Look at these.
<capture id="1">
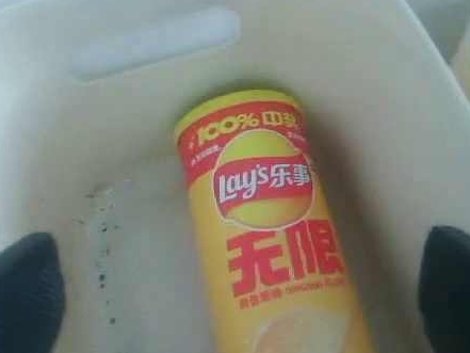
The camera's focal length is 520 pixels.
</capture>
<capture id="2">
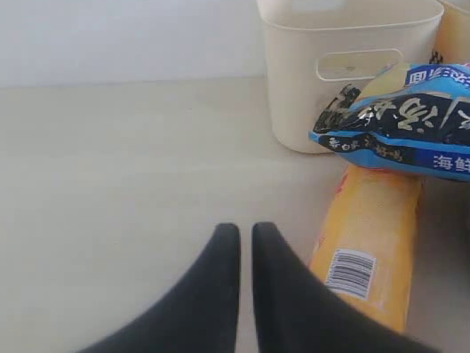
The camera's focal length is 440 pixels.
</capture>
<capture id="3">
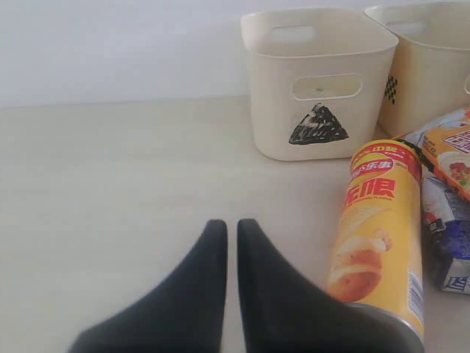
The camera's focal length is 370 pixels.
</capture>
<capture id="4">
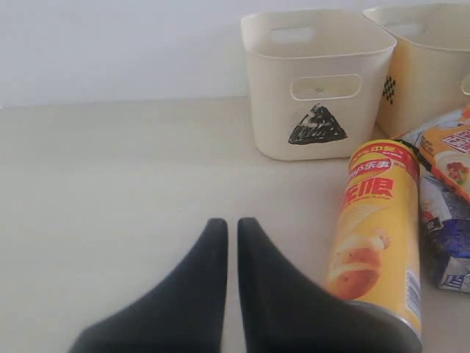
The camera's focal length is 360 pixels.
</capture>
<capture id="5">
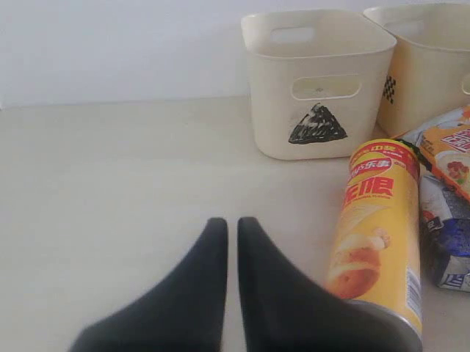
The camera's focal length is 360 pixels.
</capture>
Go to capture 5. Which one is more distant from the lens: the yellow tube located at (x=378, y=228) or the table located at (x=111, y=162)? The table.
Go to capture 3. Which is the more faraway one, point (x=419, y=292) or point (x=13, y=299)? Point (x=13, y=299).
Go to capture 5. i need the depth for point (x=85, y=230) Approx. 15.3 inches.
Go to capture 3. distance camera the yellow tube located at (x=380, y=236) Approx. 10.6 inches.
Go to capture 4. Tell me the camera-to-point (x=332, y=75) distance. Approx. 15.7 inches.
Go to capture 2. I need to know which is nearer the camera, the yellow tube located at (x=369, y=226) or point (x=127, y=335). Point (x=127, y=335).
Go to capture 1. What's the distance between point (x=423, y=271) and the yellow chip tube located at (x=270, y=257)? Approx. 5.1 inches.
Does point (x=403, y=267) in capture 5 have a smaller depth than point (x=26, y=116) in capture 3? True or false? True.
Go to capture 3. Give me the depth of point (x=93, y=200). Approx. 17.1 inches.
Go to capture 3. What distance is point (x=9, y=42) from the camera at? Approx. 24.0 inches.
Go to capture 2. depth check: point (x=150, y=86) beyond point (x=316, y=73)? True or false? True.
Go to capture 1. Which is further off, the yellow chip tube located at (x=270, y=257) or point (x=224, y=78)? Point (x=224, y=78).
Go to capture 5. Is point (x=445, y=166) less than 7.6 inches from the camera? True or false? False.
